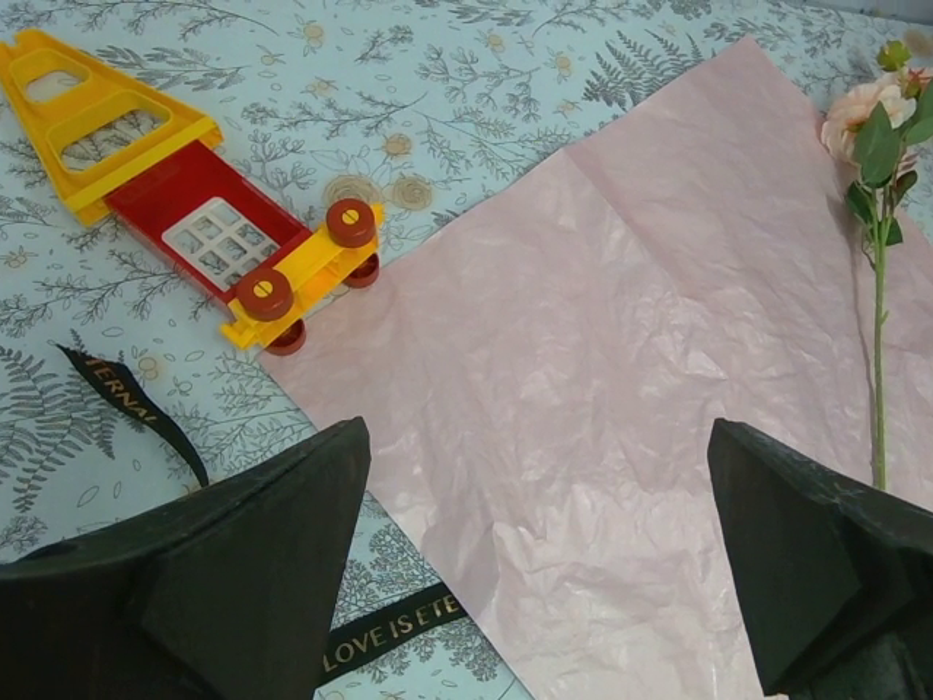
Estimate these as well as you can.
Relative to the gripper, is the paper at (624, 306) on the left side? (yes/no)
no
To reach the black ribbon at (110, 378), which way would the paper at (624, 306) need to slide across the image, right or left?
left
